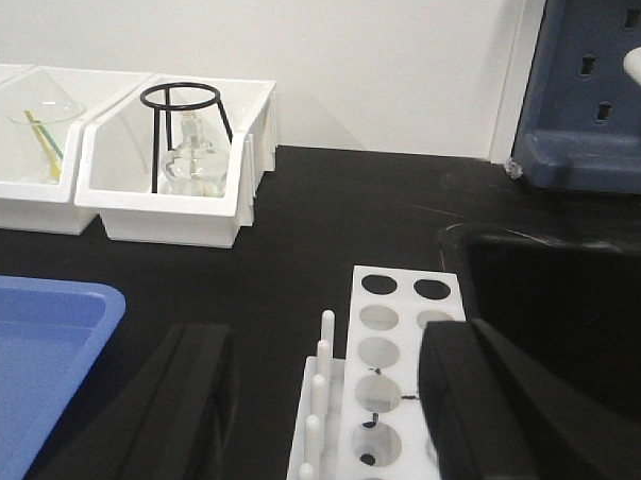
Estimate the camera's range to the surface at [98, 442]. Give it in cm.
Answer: about 7.8 centimeters
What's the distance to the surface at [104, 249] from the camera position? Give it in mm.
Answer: about 538 millimeters
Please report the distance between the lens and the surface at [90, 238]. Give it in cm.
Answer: about 55.2 centimeters
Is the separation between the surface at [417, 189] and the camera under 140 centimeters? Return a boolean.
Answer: true
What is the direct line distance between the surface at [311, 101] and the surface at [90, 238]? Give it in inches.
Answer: about 13.4 inches
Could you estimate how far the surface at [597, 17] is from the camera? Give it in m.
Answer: about 0.593 meters
